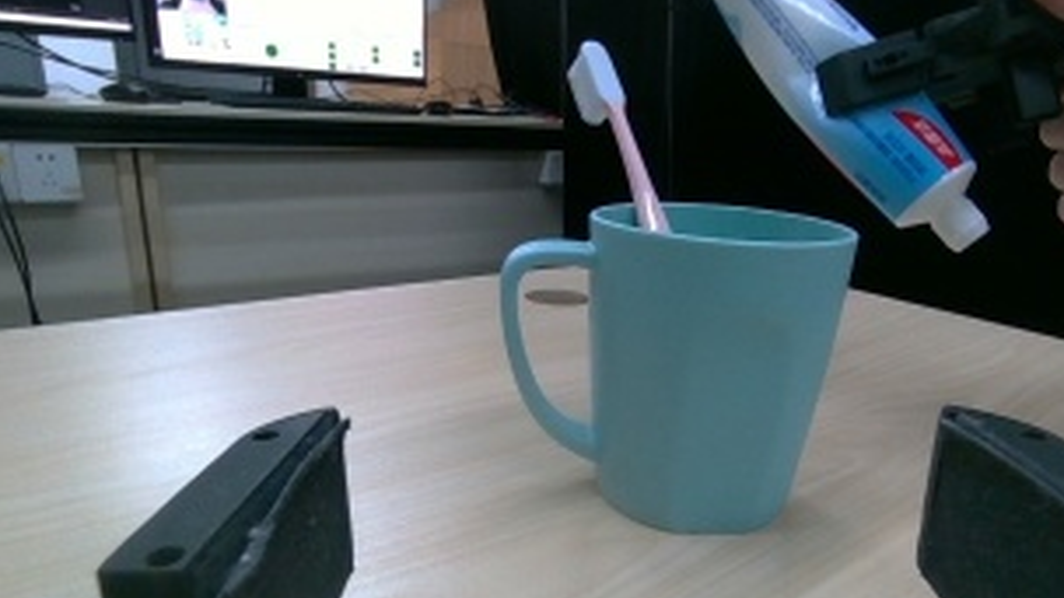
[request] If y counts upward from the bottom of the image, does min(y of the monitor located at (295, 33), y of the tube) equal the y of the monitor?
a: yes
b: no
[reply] b
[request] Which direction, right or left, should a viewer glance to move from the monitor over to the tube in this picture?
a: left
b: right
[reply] b
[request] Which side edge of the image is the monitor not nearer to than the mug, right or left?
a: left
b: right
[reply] b
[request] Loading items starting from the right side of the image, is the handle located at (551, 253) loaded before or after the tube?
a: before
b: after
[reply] b
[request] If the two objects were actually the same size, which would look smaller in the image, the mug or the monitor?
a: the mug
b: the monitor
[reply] b
